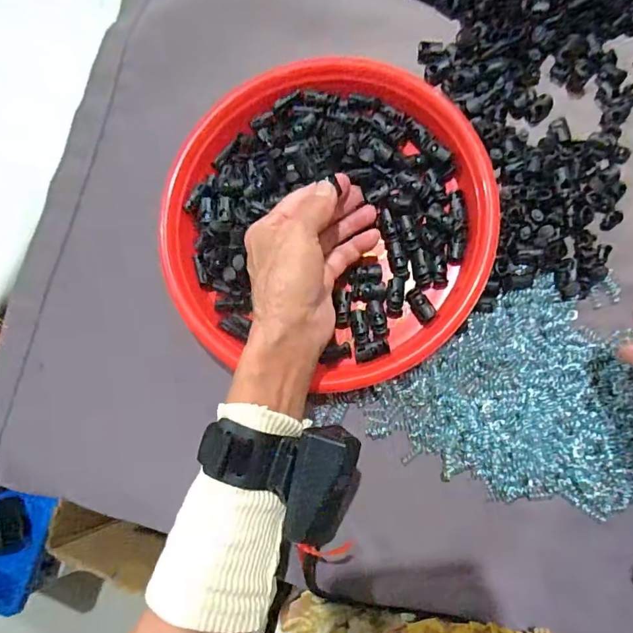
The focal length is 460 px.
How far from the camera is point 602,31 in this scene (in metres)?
0.37

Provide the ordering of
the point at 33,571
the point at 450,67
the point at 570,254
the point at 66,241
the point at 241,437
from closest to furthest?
the point at 241,437 < the point at 570,254 < the point at 450,67 < the point at 66,241 < the point at 33,571

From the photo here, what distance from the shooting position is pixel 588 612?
0.28 m

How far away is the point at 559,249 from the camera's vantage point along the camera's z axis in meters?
0.34

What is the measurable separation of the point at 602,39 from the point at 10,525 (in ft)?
3.08

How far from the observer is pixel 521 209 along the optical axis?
0.35m

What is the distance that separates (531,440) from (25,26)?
60.2 cm

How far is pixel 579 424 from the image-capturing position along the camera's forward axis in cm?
30.6

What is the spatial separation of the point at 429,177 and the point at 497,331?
0.13 m

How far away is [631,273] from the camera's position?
1.090ft

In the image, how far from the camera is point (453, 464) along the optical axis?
1.072 ft

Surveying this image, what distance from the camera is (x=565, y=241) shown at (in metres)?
0.34

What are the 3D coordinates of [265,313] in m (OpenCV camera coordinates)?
(-0.028, 0.001, 0.284)

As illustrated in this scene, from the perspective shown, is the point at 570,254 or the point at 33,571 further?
the point at 33,571

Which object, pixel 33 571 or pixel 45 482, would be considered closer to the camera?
pixel 45 482

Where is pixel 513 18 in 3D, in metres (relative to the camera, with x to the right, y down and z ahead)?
(0.155, -0.226, 0.373)

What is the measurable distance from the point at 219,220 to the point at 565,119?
282 mm

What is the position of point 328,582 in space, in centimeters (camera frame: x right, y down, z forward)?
(1.0, 19.4, 31.4)

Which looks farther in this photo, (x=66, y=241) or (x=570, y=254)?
(x=66, y=241)

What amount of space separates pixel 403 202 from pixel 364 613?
0.31m

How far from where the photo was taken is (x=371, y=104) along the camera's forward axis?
38.8 centimetres

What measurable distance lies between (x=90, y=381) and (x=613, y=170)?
47.5 centimetres

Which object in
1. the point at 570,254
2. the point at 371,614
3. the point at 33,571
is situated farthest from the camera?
the point at 33,571
